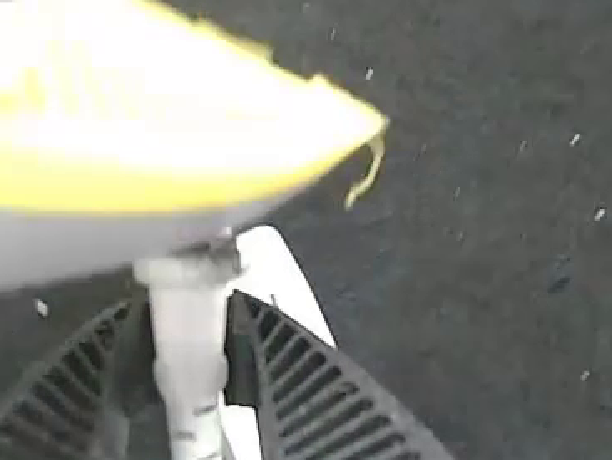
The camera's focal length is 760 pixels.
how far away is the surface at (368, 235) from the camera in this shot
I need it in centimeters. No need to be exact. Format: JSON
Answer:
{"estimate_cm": 20}
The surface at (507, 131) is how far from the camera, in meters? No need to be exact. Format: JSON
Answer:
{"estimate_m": 0.22}
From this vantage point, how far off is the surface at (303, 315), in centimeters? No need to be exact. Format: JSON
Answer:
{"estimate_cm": 17}
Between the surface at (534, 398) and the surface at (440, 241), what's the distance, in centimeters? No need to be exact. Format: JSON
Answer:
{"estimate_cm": 4}
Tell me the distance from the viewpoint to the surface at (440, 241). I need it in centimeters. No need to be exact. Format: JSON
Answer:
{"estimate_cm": 20}
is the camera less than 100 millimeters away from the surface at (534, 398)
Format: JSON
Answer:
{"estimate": false}
